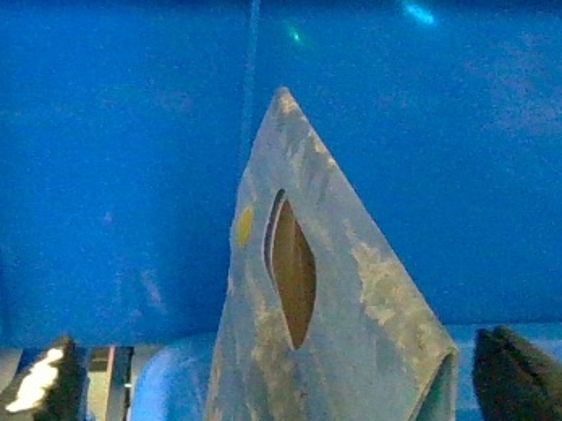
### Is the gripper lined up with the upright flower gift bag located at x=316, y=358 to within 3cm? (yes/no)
yes

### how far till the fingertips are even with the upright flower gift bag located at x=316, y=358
12mm

